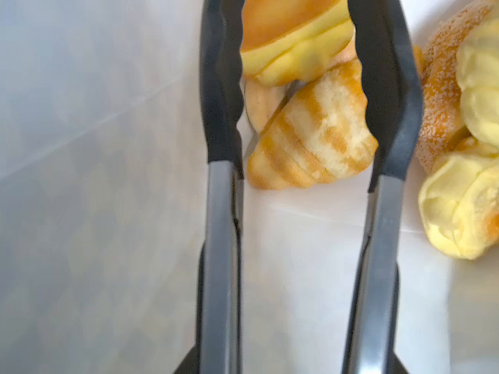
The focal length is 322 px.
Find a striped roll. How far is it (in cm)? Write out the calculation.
Pixel: (313, 137)
Opposite edges: (298, 90), (317, 184)
Size in pixels = √((317 − 298)² + (184 − 90)²) = 96 px
Actual size ≈ 6.7 cm
Depth = focal length × actual size ÷ size in pixels = 322 × 6.7 ÷ 96 = 22.5 cm
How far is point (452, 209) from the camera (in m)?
0.190
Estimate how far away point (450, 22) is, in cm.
21.5
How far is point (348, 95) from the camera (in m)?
0.215
